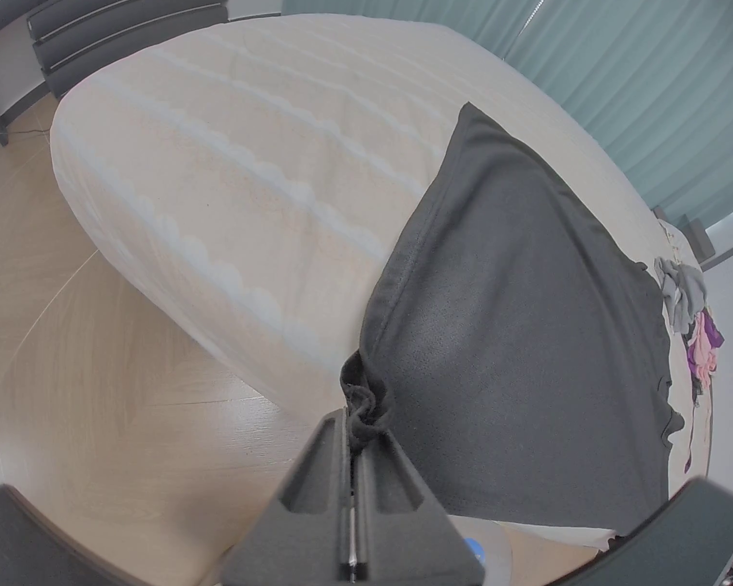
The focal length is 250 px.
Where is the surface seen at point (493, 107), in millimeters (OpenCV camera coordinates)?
(234, -334, 360)

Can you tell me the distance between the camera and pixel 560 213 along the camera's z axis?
0.255 m

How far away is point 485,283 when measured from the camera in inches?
6.96

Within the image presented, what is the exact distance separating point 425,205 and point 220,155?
162 millimetres

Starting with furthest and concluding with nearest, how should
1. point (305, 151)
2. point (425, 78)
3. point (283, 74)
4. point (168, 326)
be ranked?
1. point (168, 326)
2. point (425, 78)
3. point (283, 74)
4. point (305, 151)

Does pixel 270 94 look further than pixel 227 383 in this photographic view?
No

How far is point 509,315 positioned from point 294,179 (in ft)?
0.617

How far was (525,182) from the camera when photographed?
0.825ft

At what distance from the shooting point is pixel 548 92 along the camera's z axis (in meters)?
0.985

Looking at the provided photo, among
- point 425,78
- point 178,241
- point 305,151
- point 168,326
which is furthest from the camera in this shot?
point 168,326

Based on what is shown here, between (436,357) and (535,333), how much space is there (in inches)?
3.91

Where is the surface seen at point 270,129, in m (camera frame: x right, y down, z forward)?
(-0.078, -0.134, 0.174)

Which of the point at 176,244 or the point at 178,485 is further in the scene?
the point at 178,485

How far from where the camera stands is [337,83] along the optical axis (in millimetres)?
230

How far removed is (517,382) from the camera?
163 mm

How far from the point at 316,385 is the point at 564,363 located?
0.677 feet

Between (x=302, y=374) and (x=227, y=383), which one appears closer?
(x=302, y=374)

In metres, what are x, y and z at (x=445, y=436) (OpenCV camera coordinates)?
(0.049, 0.088, 0.139)

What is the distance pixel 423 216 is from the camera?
0.185 meters

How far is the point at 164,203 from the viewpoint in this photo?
13.2cm

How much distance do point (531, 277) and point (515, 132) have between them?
31.0 cm

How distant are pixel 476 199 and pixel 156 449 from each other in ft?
2.187

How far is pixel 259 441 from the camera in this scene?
0.435m
